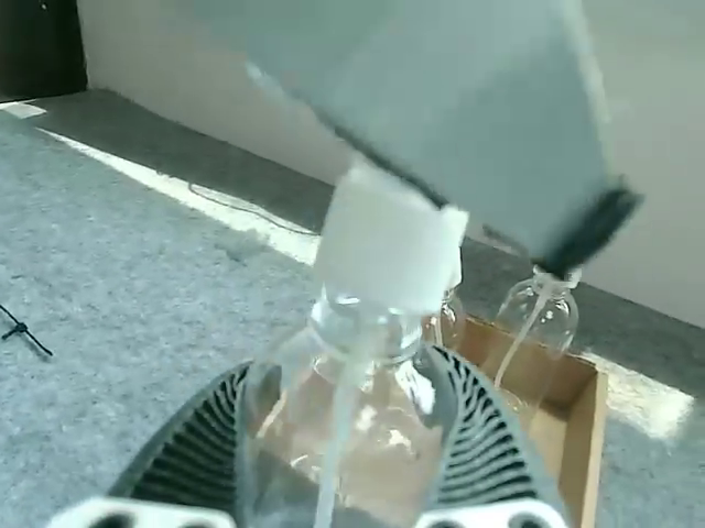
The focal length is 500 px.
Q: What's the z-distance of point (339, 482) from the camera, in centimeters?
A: The camera is 9.1 cm from point (339, 482).
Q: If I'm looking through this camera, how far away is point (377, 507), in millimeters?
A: That's 91 mm.
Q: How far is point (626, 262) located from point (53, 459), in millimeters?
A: Close to 436 mm.
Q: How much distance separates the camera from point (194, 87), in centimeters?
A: Looks like 59.2 cm.
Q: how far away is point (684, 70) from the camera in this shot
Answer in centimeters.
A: It's 35.4 cm away.
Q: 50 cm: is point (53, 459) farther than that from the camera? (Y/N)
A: N
